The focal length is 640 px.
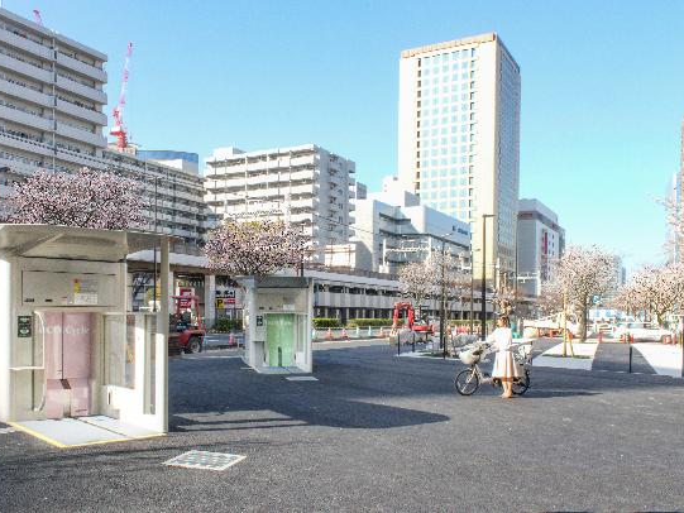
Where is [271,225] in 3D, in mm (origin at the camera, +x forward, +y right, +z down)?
(55497, -6163, -2692)

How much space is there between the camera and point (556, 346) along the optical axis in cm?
3989

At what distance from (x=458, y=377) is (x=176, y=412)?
23.5 feet

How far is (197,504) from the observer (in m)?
6.54

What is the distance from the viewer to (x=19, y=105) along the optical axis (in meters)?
72.9

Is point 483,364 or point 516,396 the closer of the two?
point 516,396

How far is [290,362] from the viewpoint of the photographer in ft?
71.1

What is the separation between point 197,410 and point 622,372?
17084 millimetres

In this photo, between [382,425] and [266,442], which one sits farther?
[382,425]

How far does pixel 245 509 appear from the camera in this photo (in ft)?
21.0

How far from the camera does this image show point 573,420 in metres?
12.4

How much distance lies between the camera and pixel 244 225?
5462 cm

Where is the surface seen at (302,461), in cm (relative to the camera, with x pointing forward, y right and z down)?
(840, -52, 270)

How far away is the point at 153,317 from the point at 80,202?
28122mm

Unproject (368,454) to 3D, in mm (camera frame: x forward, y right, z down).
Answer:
(8929, 369, 2761)

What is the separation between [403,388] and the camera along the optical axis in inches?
675

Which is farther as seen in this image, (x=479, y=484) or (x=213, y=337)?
(x=213, y=337)

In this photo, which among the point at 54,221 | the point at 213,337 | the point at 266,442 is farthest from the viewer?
the point at 213,337

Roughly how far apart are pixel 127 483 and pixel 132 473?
437mm

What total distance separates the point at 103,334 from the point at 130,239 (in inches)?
87.0

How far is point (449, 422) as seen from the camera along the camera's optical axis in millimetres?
11730

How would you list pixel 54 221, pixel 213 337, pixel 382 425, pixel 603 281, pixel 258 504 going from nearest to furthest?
1. pixel 258 504
2. pixel 382 425
3. pixel 54 221
4. pixel 213 337
5. pixel 603 281

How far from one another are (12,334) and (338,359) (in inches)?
705
